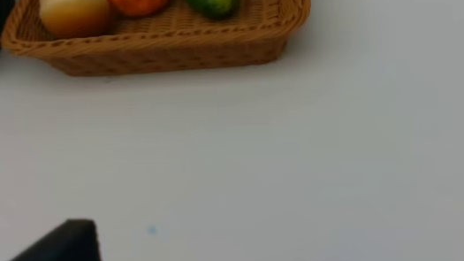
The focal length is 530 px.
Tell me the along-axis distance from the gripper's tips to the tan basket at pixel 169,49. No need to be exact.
38 centimeters
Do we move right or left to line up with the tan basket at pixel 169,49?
left
